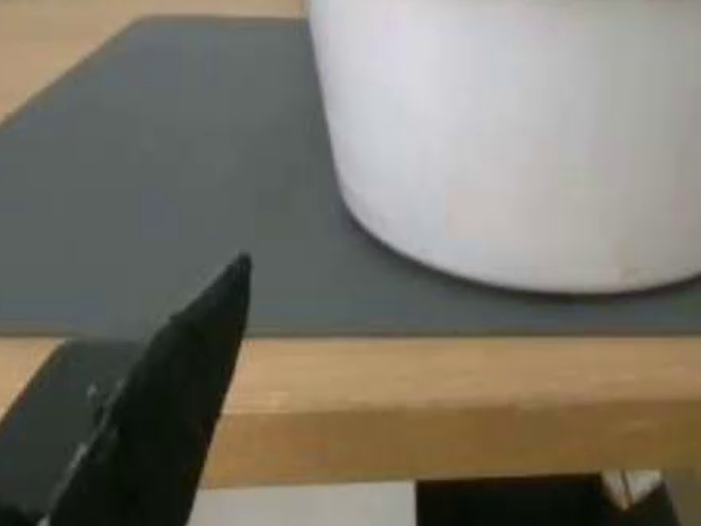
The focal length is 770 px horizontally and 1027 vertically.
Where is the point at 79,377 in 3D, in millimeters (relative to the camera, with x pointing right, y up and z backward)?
(-33, -11, -102)

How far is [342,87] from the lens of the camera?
0.288 metres

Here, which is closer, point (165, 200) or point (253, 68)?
point (165, 200)

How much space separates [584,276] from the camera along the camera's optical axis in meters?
0.277

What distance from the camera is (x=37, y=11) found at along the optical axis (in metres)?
0.681

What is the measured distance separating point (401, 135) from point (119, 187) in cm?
17.0

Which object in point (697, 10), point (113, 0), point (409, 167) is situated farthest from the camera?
point (113, 0)

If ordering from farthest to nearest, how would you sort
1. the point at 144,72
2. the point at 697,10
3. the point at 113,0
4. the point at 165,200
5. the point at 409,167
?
the point at 113,0
the point at 144,72
the point at 165,200
the point at 409,167
the point at 697,10

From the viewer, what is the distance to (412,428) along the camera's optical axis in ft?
0.840

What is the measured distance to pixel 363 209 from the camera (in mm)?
310

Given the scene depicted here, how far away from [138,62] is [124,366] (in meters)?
0.477

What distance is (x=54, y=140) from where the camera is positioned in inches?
17.40

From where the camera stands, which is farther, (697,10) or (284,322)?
(284,322)

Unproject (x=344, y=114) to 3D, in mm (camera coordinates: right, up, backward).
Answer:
(-1, 42, -295)

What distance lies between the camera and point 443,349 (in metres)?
0.271

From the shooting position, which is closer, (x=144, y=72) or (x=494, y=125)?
(x=494, y=125)

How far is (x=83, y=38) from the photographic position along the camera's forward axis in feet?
1.988

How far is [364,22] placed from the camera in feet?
0.862

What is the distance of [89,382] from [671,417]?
0.205 meters

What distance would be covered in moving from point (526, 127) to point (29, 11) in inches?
21.43

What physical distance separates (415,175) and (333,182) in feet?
0.367

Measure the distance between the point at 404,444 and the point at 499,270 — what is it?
0.062 metres

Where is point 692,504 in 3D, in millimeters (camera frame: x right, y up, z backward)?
(642, -339, -1347)
